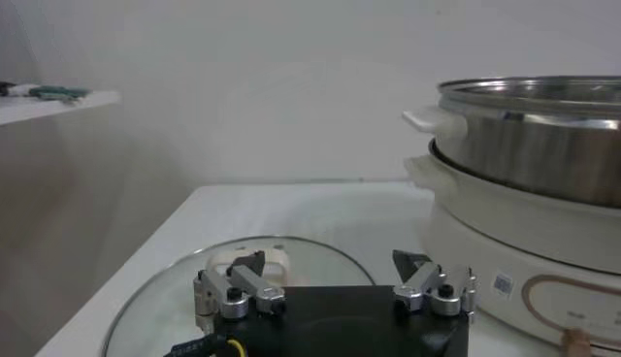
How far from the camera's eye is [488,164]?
0.913 feet

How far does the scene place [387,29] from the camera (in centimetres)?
57.8

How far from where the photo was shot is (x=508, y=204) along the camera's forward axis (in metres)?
0.27

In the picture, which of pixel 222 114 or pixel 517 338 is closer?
pixel 517 338

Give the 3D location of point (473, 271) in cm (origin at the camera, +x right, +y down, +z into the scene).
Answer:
(15.9, 8.9, 31.4)

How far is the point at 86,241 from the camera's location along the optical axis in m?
0.76

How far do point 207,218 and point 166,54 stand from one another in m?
0.33

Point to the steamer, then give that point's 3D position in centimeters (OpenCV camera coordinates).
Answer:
(544, 223), at (18.5, 3.4, 25.2)

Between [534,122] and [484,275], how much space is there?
0.15m

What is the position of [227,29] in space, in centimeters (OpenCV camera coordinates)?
(-15.9, -28.0, 58.5)

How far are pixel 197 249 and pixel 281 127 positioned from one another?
301 mm

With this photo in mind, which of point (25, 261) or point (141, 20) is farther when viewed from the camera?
point (25, 261)

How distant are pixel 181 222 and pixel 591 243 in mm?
525

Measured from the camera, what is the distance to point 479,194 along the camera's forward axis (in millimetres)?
292

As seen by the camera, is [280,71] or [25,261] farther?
[25,261]

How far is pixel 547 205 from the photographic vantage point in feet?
0.81

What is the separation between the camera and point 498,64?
594 millimetres

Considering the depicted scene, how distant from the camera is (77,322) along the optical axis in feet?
1.11
